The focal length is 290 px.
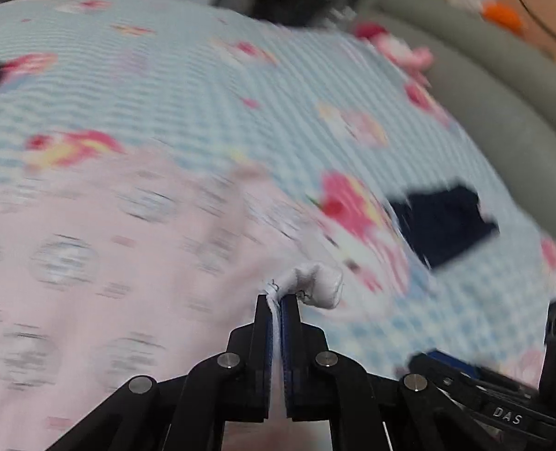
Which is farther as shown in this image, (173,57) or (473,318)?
(173,57)

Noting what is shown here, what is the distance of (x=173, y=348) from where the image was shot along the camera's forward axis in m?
0.154

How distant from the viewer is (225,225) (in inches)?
9.35

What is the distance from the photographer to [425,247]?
0.353m

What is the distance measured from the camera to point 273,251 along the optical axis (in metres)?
0.239

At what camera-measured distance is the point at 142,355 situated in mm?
144

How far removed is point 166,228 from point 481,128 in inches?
35.18

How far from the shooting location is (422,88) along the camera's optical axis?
706mm

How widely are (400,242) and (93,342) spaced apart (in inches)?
13.10

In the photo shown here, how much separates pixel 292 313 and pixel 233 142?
289mm

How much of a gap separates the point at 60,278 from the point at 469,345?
1.341ft

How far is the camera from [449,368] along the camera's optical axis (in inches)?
6.14

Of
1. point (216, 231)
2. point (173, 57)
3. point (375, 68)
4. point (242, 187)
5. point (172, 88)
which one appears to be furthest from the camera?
point (375, 68)

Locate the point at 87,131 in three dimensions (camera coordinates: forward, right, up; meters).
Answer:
(0.270, -0.223, 0.112)

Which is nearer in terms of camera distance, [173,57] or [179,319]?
[179,319]

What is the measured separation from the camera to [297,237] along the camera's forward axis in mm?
264

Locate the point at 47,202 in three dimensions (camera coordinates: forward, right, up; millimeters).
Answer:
(185, -194, 21)
